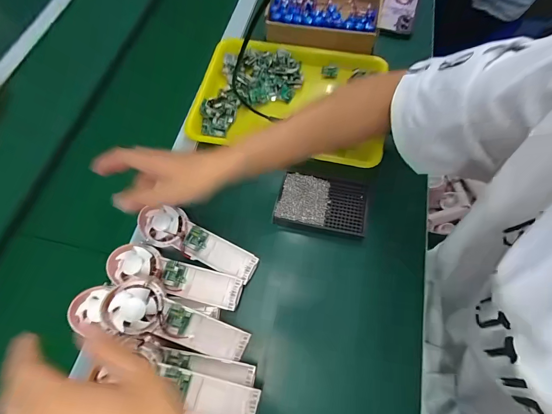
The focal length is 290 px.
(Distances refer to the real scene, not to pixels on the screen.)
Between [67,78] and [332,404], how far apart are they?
0.943m

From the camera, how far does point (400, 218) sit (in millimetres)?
485

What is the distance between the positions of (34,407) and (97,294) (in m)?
0.206

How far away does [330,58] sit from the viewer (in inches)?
22.34

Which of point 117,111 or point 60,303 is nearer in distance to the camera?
point 60,303

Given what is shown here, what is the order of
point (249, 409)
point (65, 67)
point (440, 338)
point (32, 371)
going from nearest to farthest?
point (32, 371) < point (249, 409) < point (440, 338) < point (65, 67)

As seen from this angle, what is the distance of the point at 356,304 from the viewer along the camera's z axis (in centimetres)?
52.6

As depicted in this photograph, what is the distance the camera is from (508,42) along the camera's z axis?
26.3cm

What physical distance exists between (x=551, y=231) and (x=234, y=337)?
0.330 meters

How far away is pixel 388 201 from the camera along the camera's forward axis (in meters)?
0.475

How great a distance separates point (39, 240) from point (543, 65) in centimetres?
64.5

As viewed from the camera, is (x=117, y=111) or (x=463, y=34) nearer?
(x=117, y=111)

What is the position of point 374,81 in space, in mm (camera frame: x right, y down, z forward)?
(121, -154, 351)

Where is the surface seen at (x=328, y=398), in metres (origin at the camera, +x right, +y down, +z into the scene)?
(0.086, 0.313, 0.467)

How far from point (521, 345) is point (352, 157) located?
0.321 metres

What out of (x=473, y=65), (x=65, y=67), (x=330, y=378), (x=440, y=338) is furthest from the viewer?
(x=65, y=67)

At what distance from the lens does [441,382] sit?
427 mm

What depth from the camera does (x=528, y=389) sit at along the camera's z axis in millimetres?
196

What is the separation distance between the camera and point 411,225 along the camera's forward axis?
48.5 cm

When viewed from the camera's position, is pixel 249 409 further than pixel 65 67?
No

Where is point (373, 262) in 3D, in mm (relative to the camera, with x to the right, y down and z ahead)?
(177, 100, 520)

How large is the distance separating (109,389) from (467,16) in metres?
1.129

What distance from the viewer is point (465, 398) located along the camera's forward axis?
0.328m
